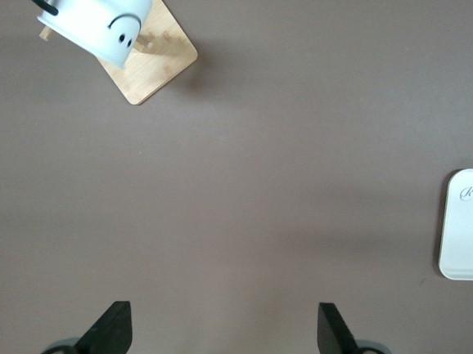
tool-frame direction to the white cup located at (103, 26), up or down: Up.
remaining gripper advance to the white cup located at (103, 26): 176mm.
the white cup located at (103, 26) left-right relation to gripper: Left.
